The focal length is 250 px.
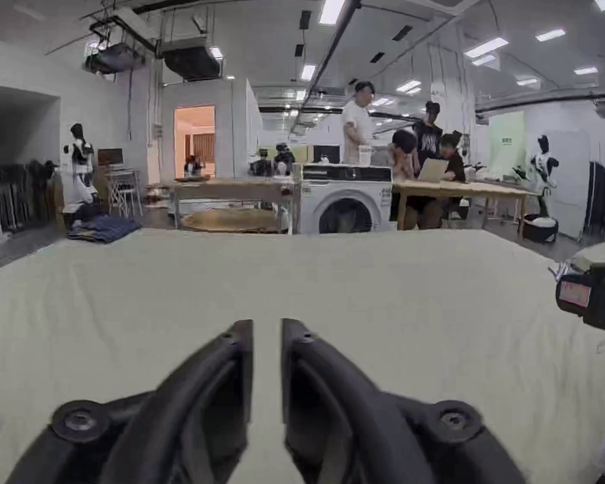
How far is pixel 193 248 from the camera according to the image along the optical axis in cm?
77.3

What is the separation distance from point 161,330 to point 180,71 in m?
6.195

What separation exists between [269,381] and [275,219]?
5.052 ft

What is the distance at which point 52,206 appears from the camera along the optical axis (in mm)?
2716

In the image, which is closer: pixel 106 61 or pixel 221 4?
pixel 106 61

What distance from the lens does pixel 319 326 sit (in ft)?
1.426

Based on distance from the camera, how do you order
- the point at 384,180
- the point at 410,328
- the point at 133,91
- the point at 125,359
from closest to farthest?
1. the point at 125,359
2. the point at 410,328
3. the point at 384,180
4. the point at 133,91

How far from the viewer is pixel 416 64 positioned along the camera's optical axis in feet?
19.010

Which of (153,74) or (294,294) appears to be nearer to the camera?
(294,294)

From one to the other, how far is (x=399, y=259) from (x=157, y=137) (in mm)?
6504

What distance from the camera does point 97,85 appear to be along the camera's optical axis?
10.856 feet

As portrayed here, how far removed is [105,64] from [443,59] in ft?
28.162

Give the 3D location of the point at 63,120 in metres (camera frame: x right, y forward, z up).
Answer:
(-4.304, 2.632, 2.134)

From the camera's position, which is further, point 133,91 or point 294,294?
point 133,91

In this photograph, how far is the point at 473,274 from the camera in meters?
0.635

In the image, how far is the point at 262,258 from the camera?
0.739 metres

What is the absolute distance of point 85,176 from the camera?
247.7 cm

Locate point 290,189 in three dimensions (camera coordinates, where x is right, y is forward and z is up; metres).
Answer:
(-0.078, 1.609, 0.349)

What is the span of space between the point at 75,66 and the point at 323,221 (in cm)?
565.4

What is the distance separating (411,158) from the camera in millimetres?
2286

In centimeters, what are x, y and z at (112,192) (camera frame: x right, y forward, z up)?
(-331.4, 340.1, 80.4)

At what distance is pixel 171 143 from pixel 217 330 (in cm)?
662.1

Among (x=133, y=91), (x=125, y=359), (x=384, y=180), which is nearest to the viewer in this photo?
(x=125, y=359)
